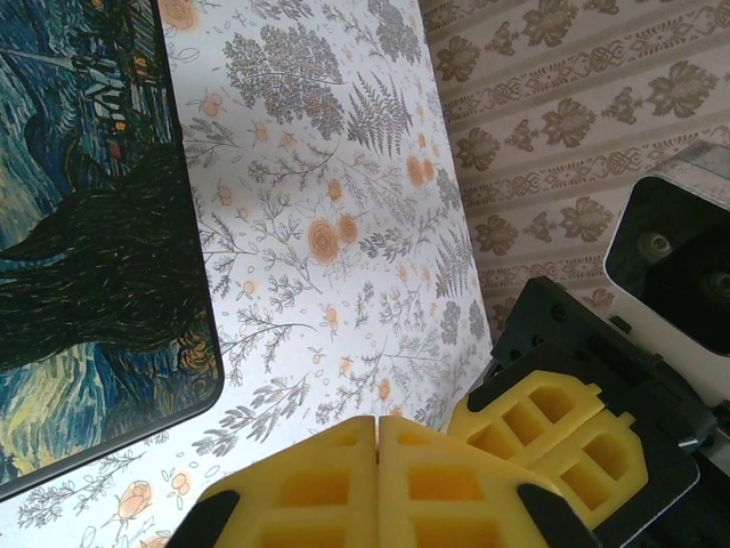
deeper of the spot at (178, 135) and the spot at (142, 404):
spot at (178, 135)
deeper of the spot at (521, 225) and the spot at (707, 464):
spot at (521, 225)
deeper of the spot at (494, 433) and the spot at (521, 85):
spot at (521, 85)
camera depth of the spot at (384, 508) (mm):
59
dist the spot at (707, 464) to the spot at (521, 85) (mm):
629
3D distance between the spot at (384, 508) and the spot at (142, 404) (mm):
138
